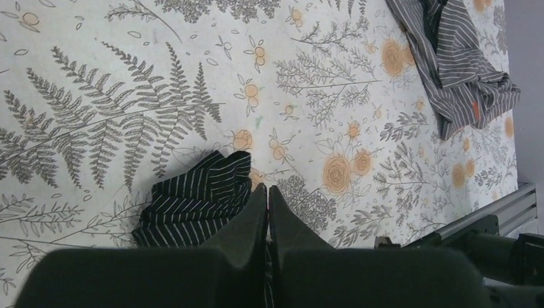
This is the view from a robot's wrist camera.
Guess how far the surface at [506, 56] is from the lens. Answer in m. 0.592
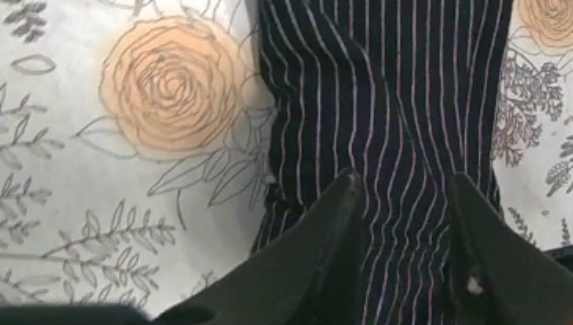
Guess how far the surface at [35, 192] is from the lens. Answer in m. 0.191
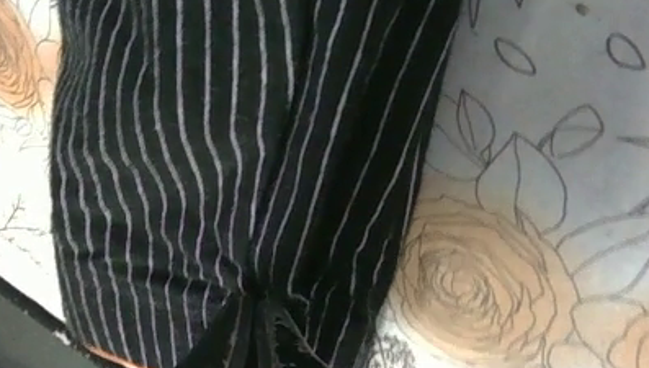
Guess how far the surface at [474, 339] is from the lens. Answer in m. 0.143
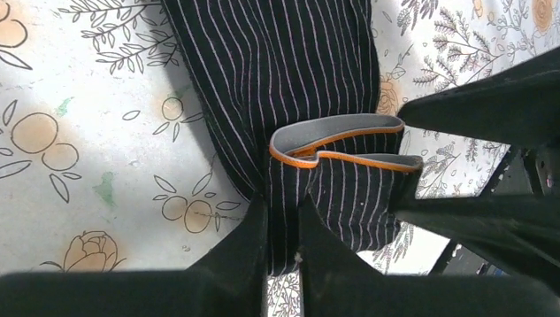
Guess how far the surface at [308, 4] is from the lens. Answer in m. 0.159
